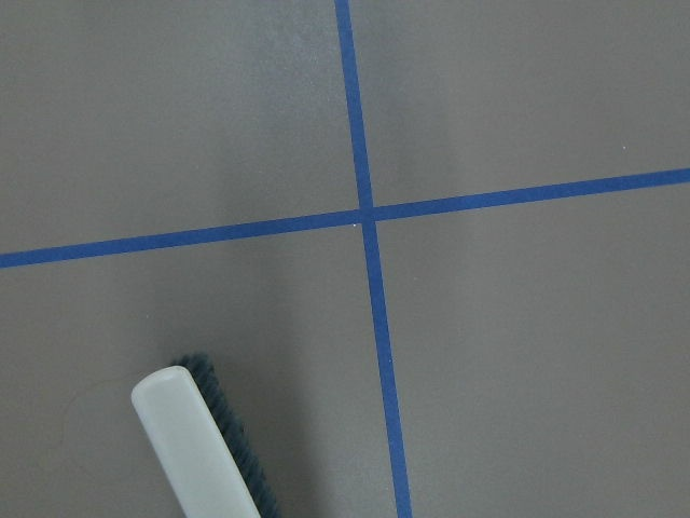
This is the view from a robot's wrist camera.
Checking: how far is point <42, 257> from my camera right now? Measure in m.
about 0.348 m
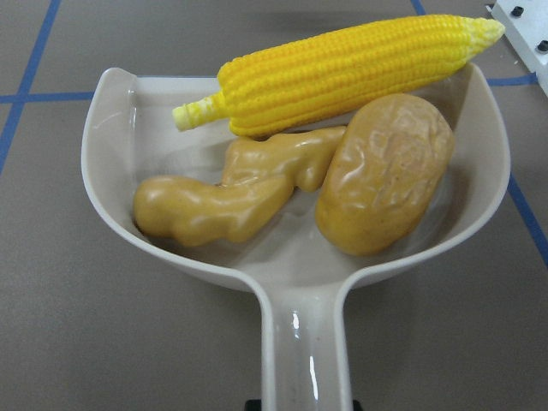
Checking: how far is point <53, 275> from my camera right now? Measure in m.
about 0.257 m
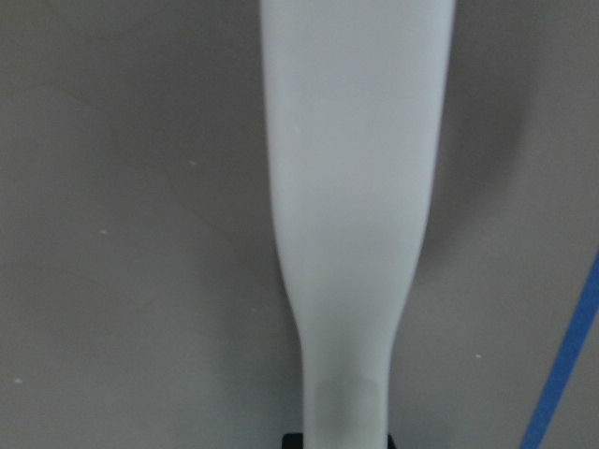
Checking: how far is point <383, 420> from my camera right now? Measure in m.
about 0.164 m
